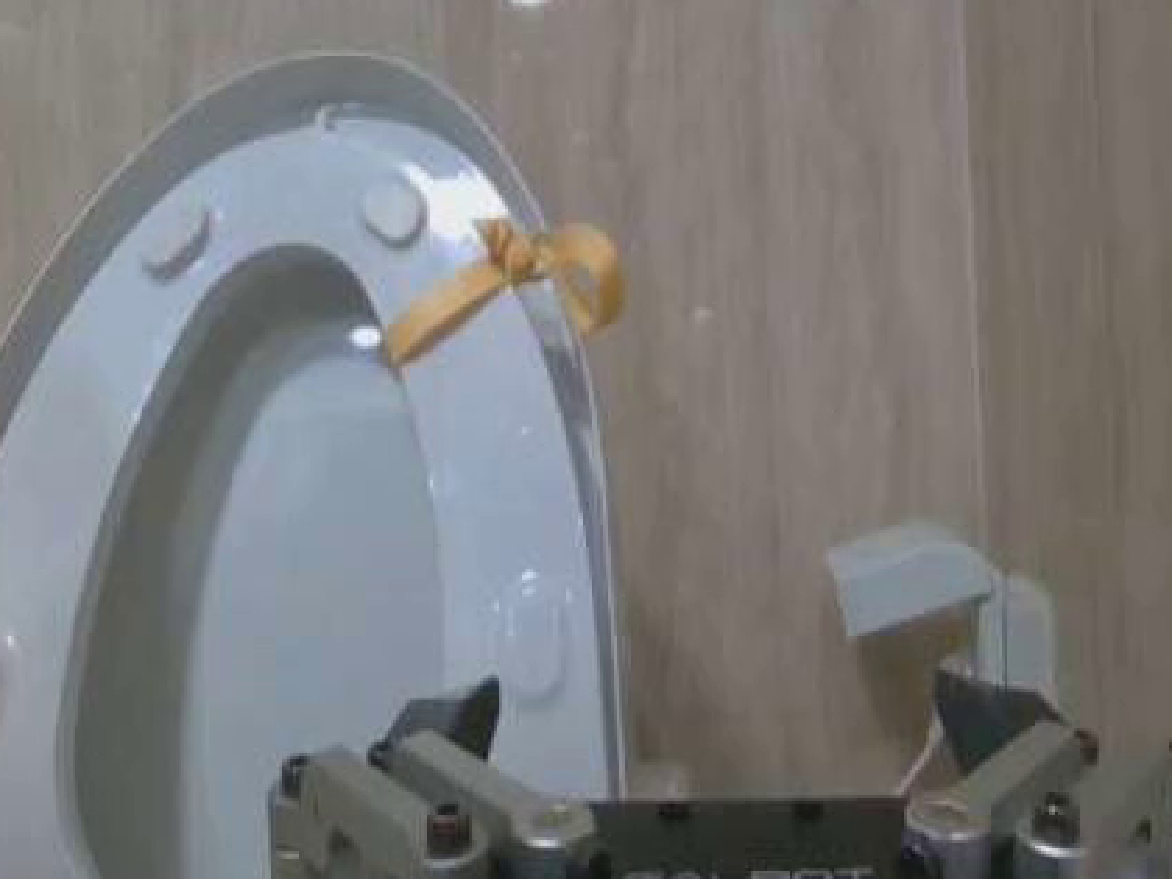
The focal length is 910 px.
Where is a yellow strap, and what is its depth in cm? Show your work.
Location: (576, 258)
Edges: (426, 295), (616, 265)
Span in pixels = √((616 − 426)² + (295 − 265)²) = 192 px
True span ≈ 10.6 cm
Distance = focal length × true span ÷ span in pixels = 910 × 10.6 ÷ 192 = 50.2 cm
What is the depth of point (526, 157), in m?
0.804
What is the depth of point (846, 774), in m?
0.761
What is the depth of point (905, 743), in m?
0.756
